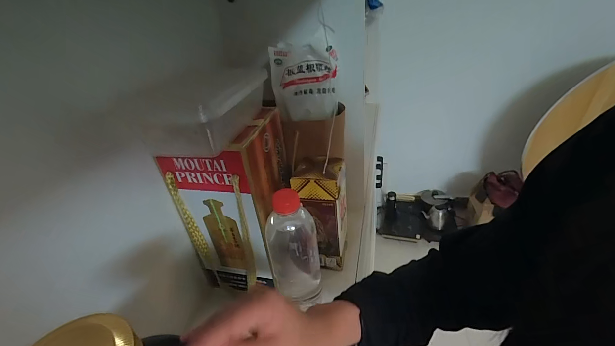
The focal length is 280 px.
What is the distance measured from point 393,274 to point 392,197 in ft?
4.89

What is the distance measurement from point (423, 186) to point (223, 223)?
1.94m

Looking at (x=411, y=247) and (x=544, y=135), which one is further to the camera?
(x=411, y=247)

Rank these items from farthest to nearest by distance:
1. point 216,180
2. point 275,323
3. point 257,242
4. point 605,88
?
point 605,88 → point 257,242 → point 216,180 → point 275,323

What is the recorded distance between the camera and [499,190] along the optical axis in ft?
4.71

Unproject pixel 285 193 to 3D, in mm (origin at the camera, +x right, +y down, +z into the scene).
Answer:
(-31, 29, 403)

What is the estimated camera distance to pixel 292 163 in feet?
1.76

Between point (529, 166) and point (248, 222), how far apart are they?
1320 mm

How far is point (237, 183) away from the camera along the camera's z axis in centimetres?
39.5

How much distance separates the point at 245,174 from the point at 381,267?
1394mm

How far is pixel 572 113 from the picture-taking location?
1.16 metres

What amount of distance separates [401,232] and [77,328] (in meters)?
1.74

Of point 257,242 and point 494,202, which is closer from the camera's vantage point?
point 257,242

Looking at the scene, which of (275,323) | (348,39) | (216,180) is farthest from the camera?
(348,39)

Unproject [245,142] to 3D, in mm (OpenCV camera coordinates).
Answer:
(-82, -41, 378)

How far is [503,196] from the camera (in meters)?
1.43

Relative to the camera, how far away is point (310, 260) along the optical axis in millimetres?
504

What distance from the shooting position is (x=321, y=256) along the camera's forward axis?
22.69 inches

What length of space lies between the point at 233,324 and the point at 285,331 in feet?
0.15

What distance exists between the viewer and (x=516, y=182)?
1.42 meters

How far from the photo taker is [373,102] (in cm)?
140.3

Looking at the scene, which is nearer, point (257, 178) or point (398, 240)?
point (257, 178)

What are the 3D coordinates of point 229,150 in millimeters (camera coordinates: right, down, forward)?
(-104, -30, 376)
